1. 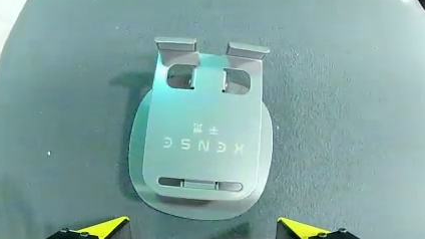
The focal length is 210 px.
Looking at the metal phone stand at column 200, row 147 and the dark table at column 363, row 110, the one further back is the dark table.
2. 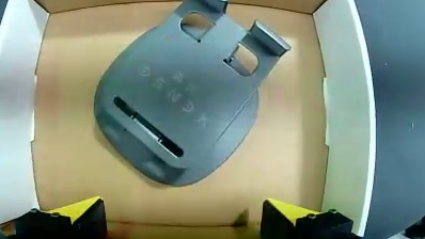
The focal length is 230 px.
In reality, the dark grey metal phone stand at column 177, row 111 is 2.9 inches wide.
